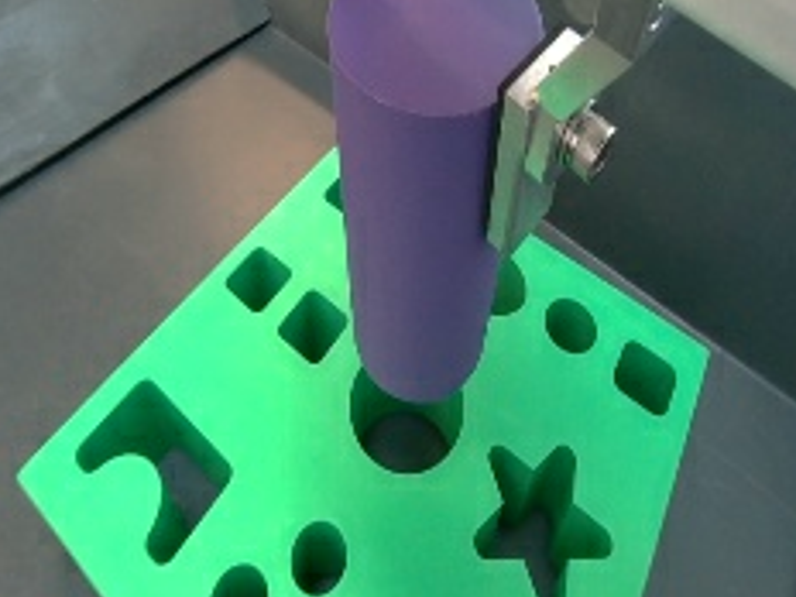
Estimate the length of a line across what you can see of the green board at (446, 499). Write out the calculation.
Actual span ~ 23.8 cm
Edge pixels: (122, 364), (642, 581)
Span in the image = sqrt((642 - 122)**2 + (581 - 364)**2) = 563 px
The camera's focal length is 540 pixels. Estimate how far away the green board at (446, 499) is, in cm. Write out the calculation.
Distance = focal length * actual span / span in the image = 540 * 23.8 / 563 = 22.8 cm
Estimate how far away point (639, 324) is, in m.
0.28
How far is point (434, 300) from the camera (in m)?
0.15
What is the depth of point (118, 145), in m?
0.41
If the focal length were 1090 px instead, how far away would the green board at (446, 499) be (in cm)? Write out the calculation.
Distance = focal length * actual span / span in the image = 1090 * 23.8 / 563 = 46.1 cm
